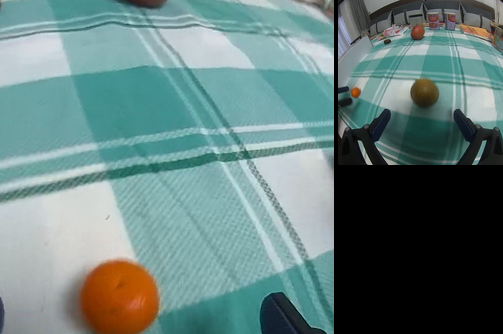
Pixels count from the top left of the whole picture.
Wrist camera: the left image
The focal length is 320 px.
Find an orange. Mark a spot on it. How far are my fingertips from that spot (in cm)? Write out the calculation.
Where the fingertips would meet: at (131, 286), depth ~ 13.1 cm
Orange: at (119, 299), depth ~ 11.7 cm
Forward = object depth - fingertip depth = 11.7 - 13.1 = -1.4 cm
Right of the fingertips ~ -0.4 cm
Down from the fingertips ~ 0.1 cm
Total distance = sqrt(forward**2 + right**2 + down**2) = sqrt((-1.4)**2 + (-0.4)**2 + 0.1**2) = 1.5 cm
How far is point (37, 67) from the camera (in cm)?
22.2
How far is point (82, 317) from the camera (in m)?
0.133
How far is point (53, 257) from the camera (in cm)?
14.6
